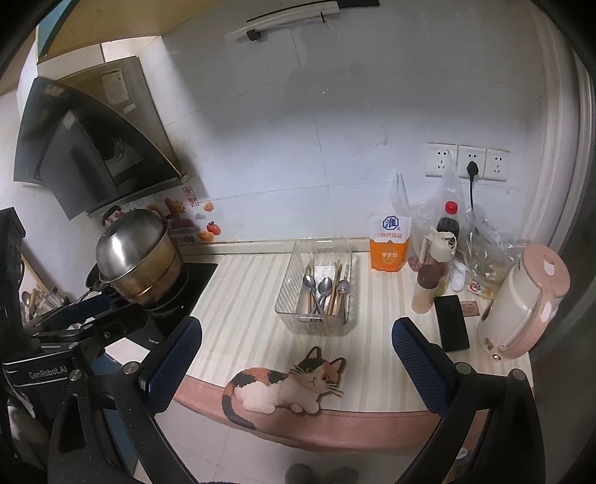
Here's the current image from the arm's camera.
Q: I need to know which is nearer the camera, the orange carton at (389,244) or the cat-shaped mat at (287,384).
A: the cat-shaped mat
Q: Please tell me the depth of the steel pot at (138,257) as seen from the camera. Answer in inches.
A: about 21.4 inches
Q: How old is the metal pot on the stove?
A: I can't tell the pot's age from the photo.
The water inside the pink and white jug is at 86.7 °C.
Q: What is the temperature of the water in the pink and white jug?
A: The water in the jug is at 86.7 °C.
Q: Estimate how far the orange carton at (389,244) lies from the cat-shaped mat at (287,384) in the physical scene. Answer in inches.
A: about 17.1 inches
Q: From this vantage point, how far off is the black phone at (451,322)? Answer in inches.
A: about 17.6 inches
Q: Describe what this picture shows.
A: A kitchen counter with a clear basket of cutlery, a cat-shaped decoration, bottles, bags and a jug, next to a stove with a metal pot on it, seen past black gripper jaws.
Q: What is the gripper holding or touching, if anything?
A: Nothing, it is empty
